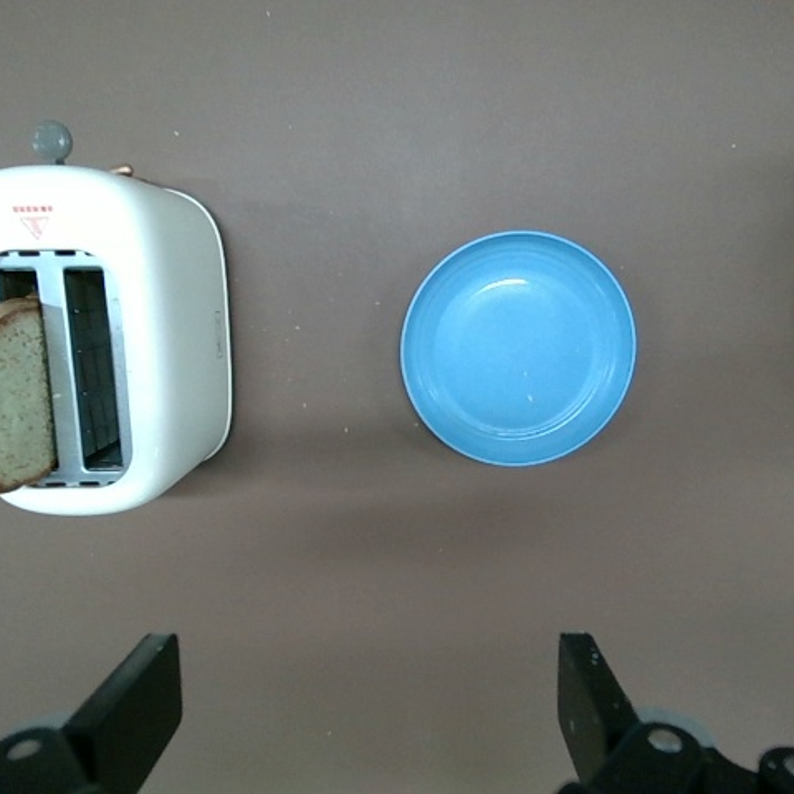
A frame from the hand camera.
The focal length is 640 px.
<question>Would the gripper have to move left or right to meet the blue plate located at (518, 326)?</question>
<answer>right</answer>
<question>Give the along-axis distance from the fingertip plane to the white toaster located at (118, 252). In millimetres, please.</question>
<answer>233 mm</answer>
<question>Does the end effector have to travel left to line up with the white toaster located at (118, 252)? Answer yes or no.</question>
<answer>yes</answer>
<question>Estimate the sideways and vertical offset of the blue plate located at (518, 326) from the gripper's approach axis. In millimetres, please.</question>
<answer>right 101 mm and up 94 mm</answer>
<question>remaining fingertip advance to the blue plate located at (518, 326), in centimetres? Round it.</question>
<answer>40 cm</answer>
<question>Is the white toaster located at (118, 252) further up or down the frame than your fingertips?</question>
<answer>up</answer>
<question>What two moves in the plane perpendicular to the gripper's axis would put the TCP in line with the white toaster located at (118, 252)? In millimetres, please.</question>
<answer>left 168 mm and up 134 mm</answer>
